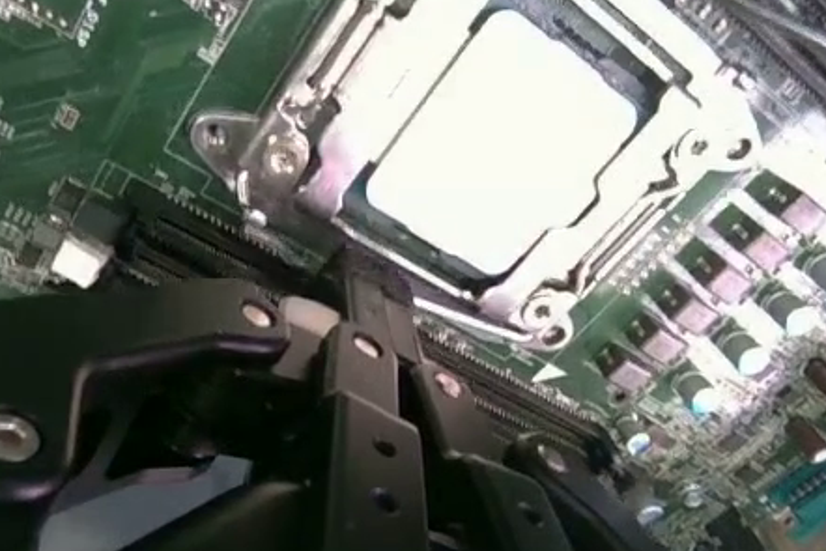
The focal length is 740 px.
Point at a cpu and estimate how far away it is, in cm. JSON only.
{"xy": [498, 142], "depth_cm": 14.3}
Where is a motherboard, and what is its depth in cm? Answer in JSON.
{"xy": [142, 58], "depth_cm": 13.6}
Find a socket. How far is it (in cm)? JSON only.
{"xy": [270, 150], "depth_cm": 14.2}
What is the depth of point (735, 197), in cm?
16.4
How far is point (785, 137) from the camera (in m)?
0.156
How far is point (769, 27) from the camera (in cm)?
14.1
